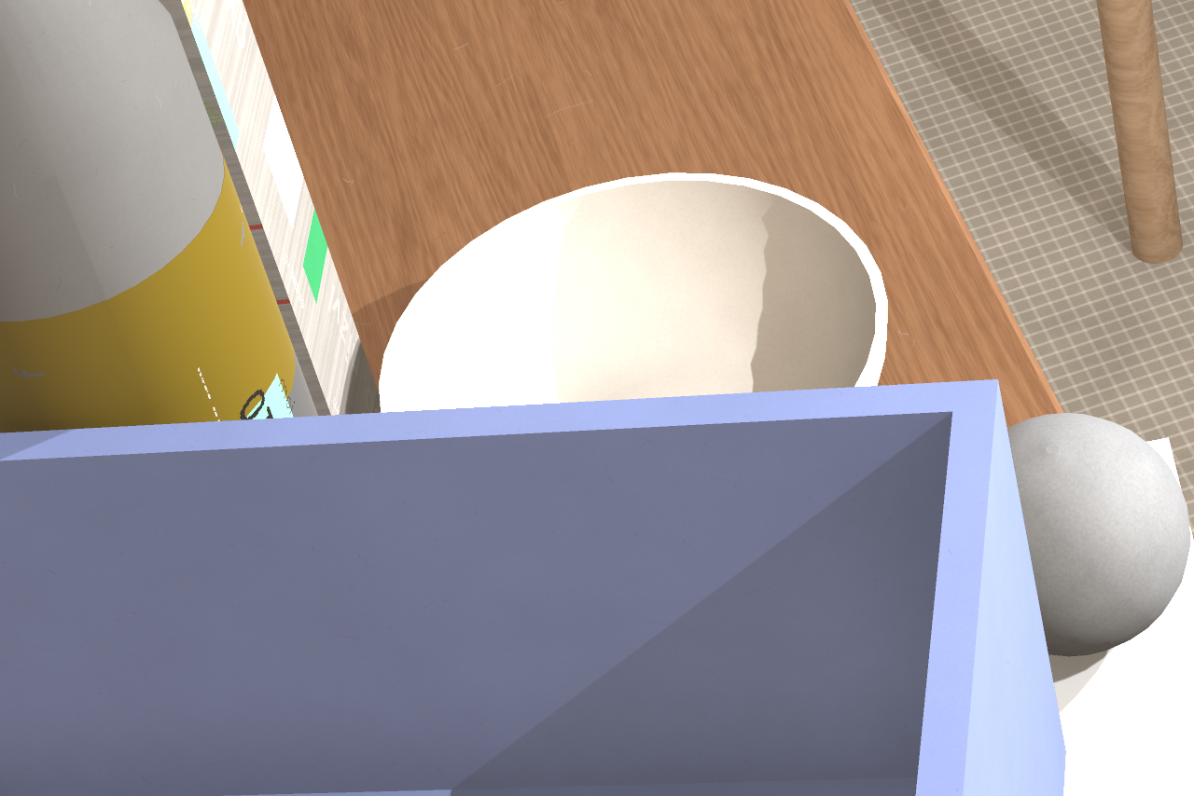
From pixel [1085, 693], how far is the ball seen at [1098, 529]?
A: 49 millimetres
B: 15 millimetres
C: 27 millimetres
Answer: A: 49 millimetres
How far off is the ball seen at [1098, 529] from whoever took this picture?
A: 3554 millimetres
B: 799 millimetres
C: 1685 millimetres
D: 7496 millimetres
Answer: B: 799 millimetres
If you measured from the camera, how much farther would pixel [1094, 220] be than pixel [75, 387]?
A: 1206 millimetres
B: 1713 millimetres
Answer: A: 1206 millimetres
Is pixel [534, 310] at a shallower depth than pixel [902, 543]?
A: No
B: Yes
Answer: A: No
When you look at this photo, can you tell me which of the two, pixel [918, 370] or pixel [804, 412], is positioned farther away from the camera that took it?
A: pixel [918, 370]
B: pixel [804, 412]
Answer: A: pixel [918, 370]
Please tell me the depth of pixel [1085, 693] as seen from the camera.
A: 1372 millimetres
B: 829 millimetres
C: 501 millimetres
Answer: B: 829 millimetres
